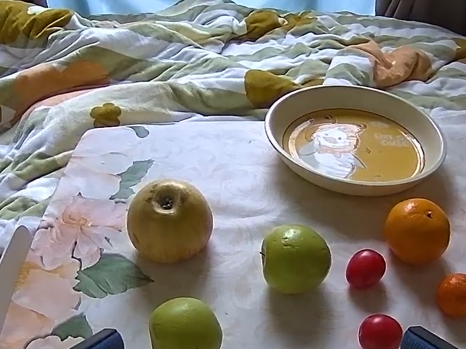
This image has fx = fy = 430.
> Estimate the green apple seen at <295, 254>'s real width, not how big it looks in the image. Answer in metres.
0.051 m
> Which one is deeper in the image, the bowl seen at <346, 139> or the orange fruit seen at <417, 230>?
the bowl
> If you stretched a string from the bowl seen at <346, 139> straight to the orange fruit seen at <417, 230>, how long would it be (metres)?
0.178 m
